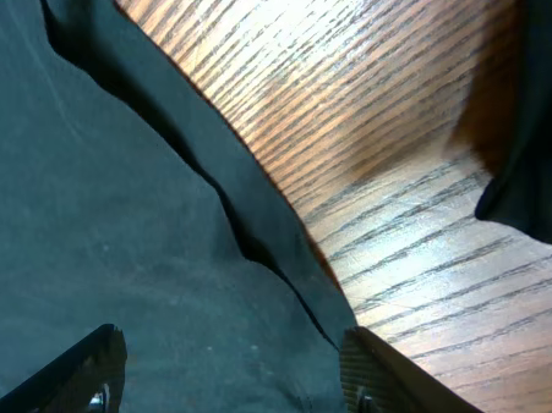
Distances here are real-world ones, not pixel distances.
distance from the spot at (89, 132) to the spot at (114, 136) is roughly 10 mm
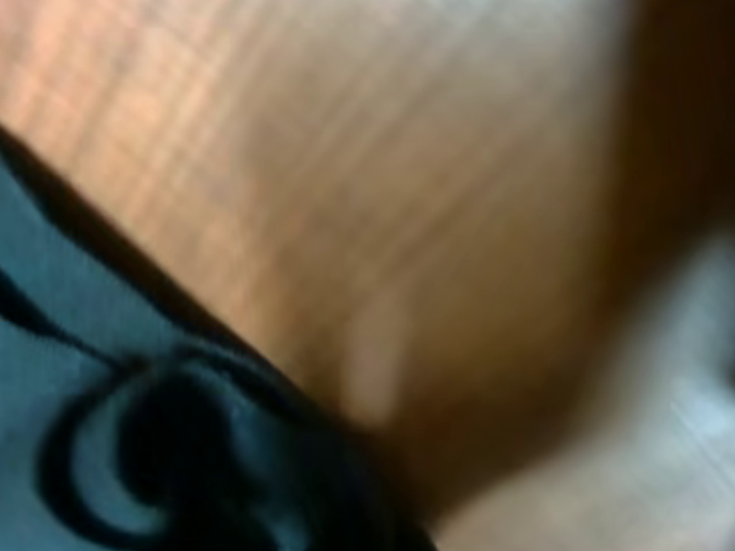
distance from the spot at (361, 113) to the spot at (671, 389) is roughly 39 mm
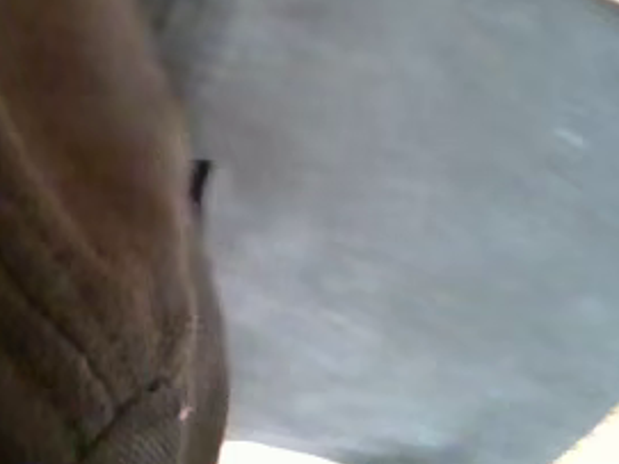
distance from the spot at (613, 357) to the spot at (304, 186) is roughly 121 mm
